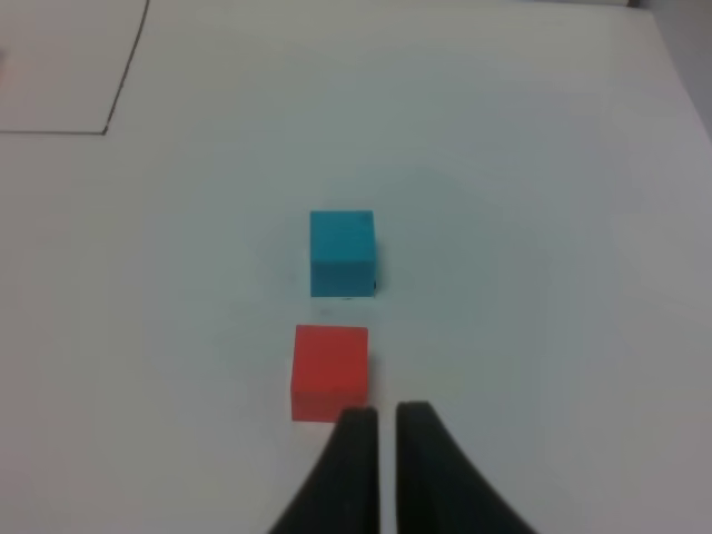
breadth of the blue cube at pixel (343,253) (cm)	4
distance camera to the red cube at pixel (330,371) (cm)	36
